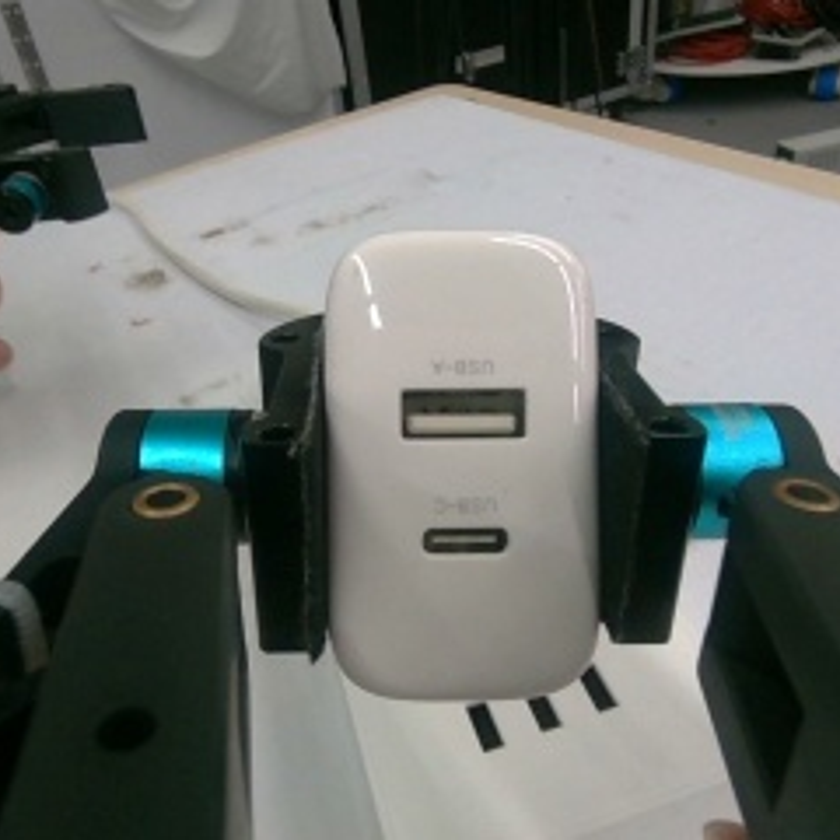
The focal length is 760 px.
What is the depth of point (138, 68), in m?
1.604
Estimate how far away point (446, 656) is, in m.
0.096
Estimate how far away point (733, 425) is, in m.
0.092
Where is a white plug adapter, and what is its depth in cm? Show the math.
Position in the image: (460, 327)
Opposite edges: (462, 232), (462, 698)
Size in the image = 698 - 232 = 466 px
True size ≈ 6.0 cm
Distance from the camera = focal length · true size / size in the image = 760 · 6.0 / 466 = 9.8 cm
